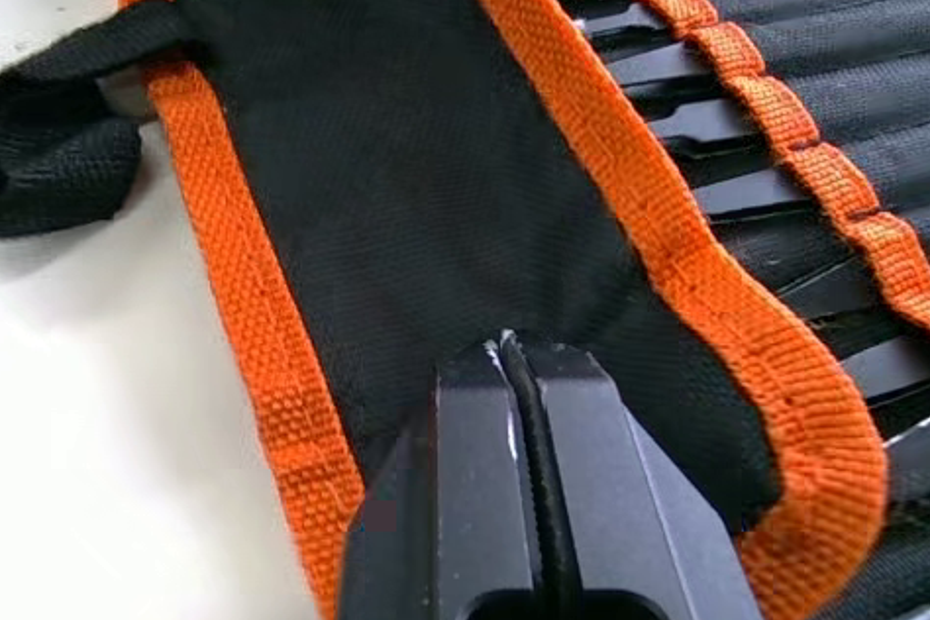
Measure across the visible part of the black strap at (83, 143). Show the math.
Physical size ≈ 2.8 cm
Endpoints: (38, 53), (117, 211)
Size in pixels = sqrt((117 - 38)^2 + (211 - 53)^2) = 177 px
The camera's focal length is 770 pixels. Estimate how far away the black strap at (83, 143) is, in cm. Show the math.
Depth = focal length * physical size / size in pixels = 770 * 2.8 / 177 = 12.2 cm
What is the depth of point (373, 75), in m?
0.127
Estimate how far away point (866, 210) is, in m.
0.111
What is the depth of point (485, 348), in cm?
9.1
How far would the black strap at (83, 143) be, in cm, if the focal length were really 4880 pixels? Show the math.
Depth = focal length * physical size / size in pixels = 4880 * 2.8 / 177 = 77.2 cm
